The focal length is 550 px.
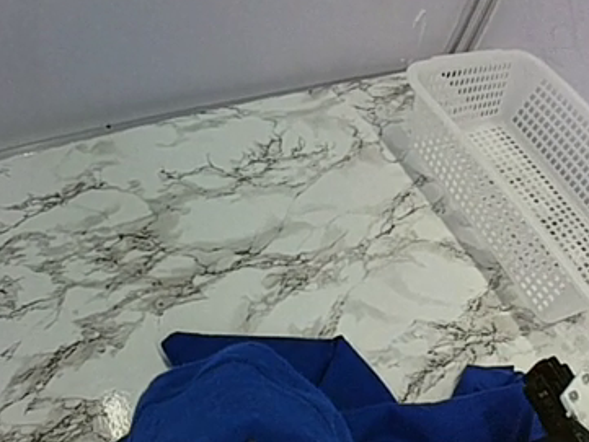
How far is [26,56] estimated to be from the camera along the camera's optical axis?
463mm

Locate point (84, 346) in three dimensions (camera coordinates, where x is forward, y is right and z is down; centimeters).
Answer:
(42.2, -17.1, 10.5)

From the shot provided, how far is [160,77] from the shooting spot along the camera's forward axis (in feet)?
1.883

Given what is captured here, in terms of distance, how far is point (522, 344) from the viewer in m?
0.532

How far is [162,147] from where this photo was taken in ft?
1.891

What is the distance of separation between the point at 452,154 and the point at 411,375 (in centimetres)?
23.8

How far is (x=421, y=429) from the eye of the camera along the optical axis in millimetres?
391

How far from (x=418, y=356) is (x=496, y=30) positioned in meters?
0.523

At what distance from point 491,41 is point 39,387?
756 millimetres

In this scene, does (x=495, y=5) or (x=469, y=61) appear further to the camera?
(x=495, y=5)

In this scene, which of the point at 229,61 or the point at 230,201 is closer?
the point at 230,201

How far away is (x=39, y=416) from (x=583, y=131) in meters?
0.697

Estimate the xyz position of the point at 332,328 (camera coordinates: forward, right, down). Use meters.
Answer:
(0.493, 0.035, 0.097)

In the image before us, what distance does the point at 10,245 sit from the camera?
1.506 ft

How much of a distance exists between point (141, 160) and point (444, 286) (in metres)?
0.342

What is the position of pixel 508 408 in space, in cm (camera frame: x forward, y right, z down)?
(41.8, 17.9, 15.5)

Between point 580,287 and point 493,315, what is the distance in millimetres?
111

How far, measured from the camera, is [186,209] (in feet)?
1.756

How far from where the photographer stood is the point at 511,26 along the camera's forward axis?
73.8cm

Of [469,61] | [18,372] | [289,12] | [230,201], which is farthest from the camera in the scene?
[469,61]

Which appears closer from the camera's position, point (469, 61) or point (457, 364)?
point (457, 364)

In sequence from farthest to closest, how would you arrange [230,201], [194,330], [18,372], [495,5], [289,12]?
1. [495,5]
2. [289,12]
3. [230,201]
4. [194,330]
5. [18,372]

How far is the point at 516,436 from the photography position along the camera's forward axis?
0.416 m
